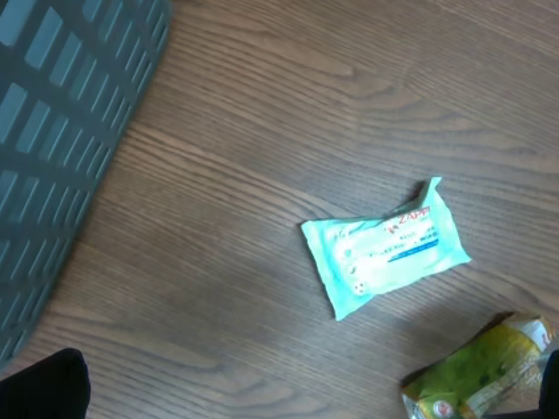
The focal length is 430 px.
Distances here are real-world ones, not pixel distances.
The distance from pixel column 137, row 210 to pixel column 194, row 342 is 12 centimeters.
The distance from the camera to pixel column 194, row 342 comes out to 37 centimeters.
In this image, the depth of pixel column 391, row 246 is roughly 34 centimeters.
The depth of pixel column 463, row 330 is 37 centimeters.
